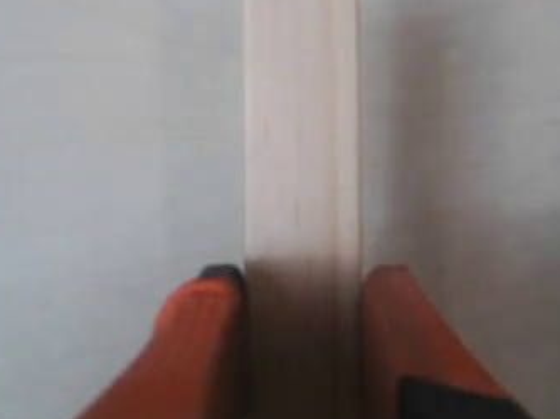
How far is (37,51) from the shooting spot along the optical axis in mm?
163

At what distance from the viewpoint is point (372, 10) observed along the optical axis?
0.168 metres

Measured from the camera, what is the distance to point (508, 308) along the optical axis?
0.169m

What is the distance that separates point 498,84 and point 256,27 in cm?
7.5

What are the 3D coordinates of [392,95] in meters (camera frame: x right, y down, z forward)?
(0.023, -0.023, 0.168)

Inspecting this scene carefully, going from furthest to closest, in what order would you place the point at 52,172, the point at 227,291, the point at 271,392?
the point at 52,172 → the point at 227,291 → the point at 271,392

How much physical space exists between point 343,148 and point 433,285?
63mm

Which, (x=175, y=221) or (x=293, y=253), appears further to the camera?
(x=175, y=221)

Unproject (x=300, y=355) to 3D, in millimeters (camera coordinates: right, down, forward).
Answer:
(2, 17, 99)

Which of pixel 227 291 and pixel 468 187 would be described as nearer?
pixel 227 291

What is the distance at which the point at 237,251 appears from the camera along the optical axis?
0.164 metres

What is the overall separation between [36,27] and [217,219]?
0.172 feet

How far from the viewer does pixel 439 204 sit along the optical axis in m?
0.168

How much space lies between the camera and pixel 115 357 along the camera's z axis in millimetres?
162

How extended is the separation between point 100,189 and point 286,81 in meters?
0.062

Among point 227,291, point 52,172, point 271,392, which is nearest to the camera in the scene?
point 271,392

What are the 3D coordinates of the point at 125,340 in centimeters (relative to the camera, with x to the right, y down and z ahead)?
(-2.9, 2.4, 16.2)

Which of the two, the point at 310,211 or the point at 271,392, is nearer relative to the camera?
the point at 271,392

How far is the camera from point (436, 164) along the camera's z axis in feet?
0.553

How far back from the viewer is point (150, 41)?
16.4cm

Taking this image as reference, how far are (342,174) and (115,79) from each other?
0.068 meters

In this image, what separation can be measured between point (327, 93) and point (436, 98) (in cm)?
6.2

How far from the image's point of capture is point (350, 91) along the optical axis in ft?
0.372
